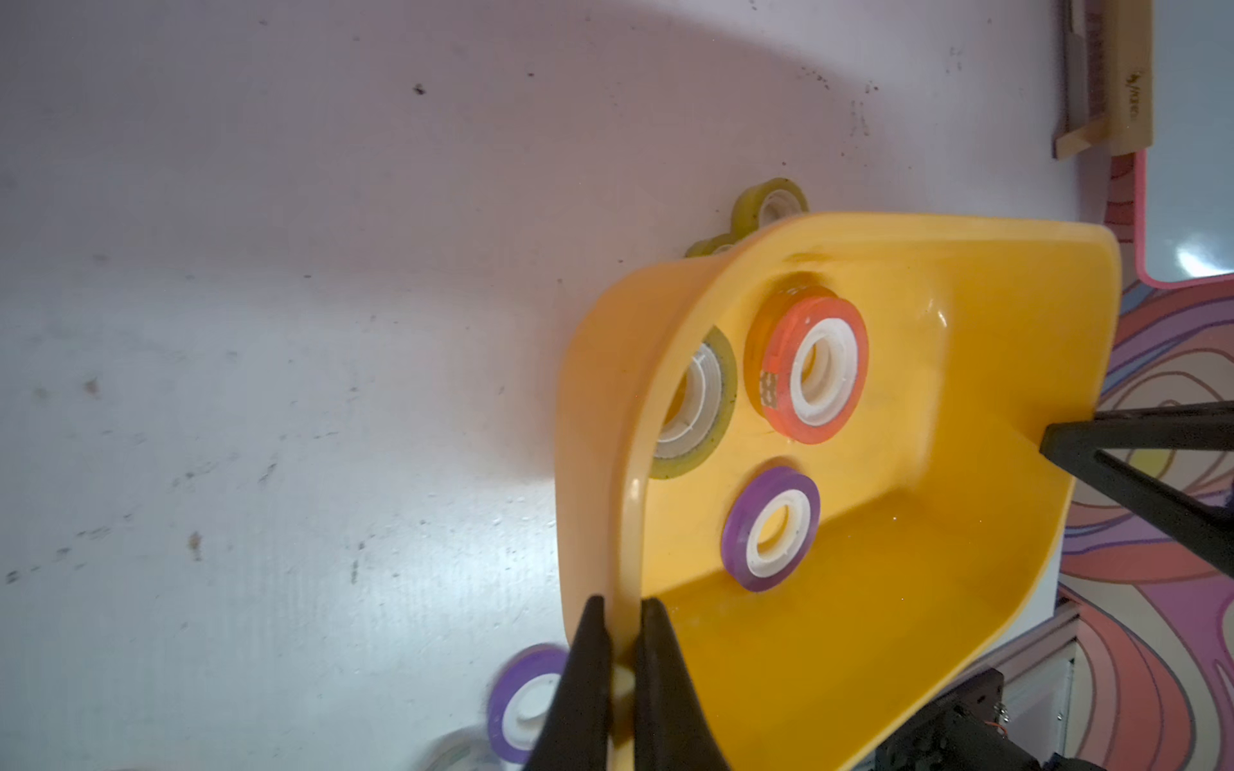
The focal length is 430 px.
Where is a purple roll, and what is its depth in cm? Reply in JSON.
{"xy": [781, 488], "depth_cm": 18.0}
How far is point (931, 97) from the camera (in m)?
0.325
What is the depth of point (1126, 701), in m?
0.547
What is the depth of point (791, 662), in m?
0.173
